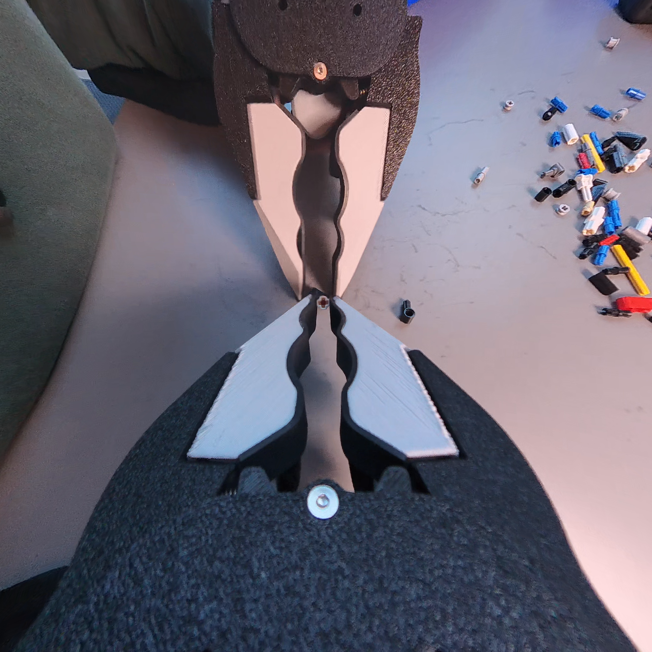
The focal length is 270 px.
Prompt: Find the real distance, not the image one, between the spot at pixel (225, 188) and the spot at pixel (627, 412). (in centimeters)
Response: roughly 30.9 centimeters

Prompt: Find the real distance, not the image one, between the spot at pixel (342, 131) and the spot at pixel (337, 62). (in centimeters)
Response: roughly 2.5 centimeters

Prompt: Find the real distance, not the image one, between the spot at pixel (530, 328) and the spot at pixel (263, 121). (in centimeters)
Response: roughly 19.9 centimeters

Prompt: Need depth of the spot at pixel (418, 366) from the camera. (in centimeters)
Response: roughly 8.9 centimeters

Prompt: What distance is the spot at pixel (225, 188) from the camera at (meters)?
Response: roughly 0.216 meters

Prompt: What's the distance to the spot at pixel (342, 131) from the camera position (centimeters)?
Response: roughly 13.3 centimeters

